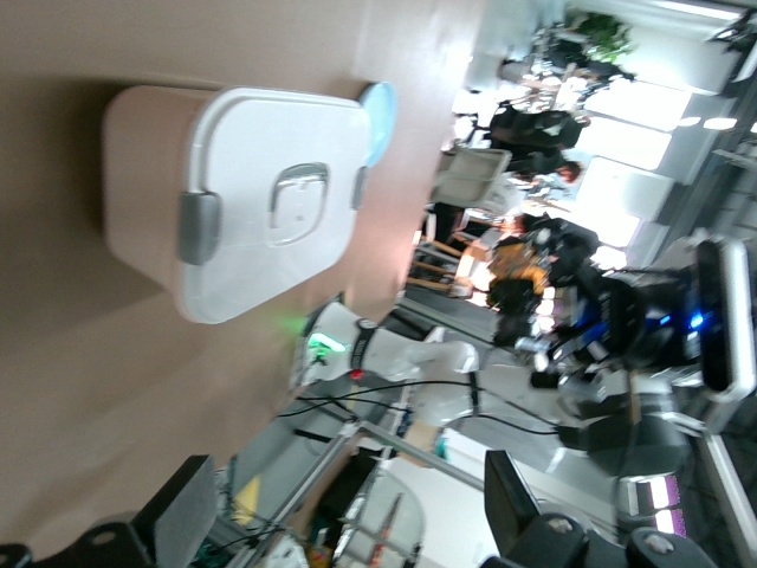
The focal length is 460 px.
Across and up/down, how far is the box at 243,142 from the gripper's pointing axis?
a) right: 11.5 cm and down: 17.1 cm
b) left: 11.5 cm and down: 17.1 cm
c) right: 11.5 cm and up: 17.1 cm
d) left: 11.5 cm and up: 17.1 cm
d)
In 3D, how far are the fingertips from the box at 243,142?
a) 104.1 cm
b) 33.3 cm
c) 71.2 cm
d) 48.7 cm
b)
